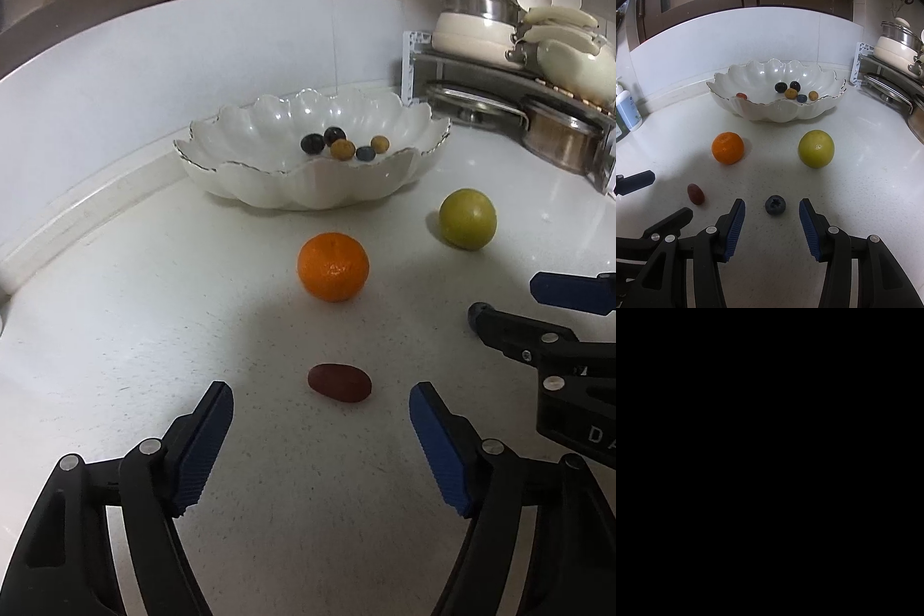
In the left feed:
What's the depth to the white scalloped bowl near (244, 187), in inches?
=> The depth is 8.5 in.
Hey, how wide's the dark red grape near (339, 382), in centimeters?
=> Somewhere near 1.9 cm.
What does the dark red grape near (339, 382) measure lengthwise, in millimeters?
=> It measures roughly 34 mm.
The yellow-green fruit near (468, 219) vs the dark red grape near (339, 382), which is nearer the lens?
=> The dark red grape is closer to the camera.
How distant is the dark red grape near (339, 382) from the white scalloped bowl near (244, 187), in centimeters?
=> 15.9 cm or so.
